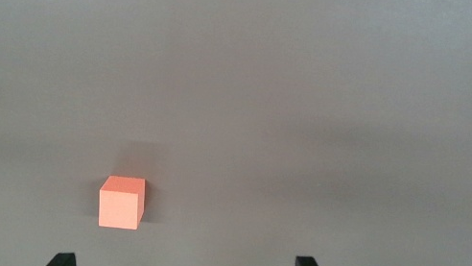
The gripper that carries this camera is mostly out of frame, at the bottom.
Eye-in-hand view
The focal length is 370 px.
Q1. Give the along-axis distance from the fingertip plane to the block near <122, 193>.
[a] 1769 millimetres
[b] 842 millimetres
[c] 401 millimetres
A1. [c] 401 millimetres

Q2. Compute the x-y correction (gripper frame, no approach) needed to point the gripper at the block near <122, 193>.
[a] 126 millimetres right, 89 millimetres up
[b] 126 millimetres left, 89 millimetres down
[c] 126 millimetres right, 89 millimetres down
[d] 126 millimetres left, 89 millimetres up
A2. [b] 126 millimetres left, 89 millimetres down

